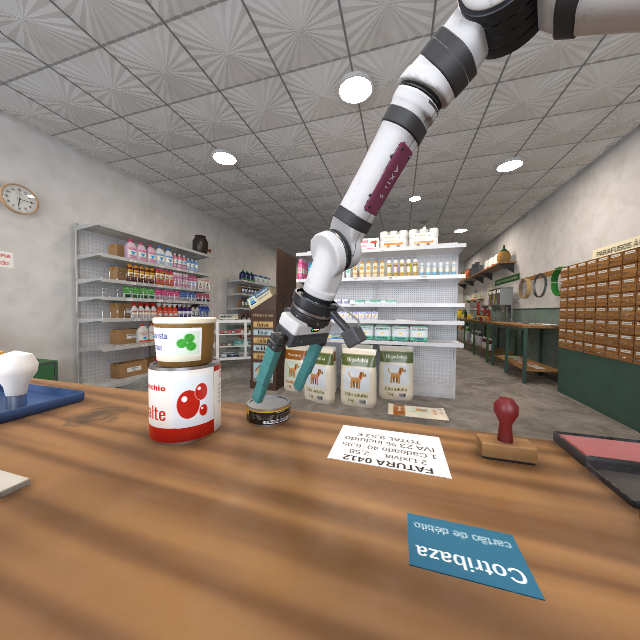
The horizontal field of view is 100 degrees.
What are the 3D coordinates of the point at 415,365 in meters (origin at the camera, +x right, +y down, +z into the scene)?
(1.253, 0.597, 3.501)

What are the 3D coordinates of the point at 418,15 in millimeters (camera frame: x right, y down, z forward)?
(665, -2057, 1802)

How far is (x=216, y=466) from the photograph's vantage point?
32.8 cm

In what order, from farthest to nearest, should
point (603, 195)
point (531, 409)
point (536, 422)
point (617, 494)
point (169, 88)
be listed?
point (603, 195), point (531, 409), point (536, 422), point (169, 88), point (617, 494)

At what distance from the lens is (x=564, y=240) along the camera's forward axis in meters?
4.094

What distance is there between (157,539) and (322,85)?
3.111 metres

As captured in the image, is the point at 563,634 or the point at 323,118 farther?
the point at 323,118

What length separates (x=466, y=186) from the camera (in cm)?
423.0

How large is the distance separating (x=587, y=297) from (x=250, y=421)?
4251mm

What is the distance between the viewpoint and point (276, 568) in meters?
0.198

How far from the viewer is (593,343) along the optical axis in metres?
3.048

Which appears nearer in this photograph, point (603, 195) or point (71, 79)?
point (71, 79)

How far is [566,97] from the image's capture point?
248.0cm

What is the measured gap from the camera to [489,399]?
3353mm

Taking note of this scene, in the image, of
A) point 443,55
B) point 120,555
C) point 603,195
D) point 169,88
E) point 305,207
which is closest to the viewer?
point 120,555

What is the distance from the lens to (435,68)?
0.858ft

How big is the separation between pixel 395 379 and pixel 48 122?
188.96 inches

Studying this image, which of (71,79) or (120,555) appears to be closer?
(120,555)

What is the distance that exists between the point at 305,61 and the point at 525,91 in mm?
1990

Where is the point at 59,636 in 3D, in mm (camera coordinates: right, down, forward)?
(-152, 185, 156)

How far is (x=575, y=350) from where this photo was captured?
10.943 feet

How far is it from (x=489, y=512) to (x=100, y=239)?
4.722 metres

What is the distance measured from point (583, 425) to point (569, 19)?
359.1 centimetres
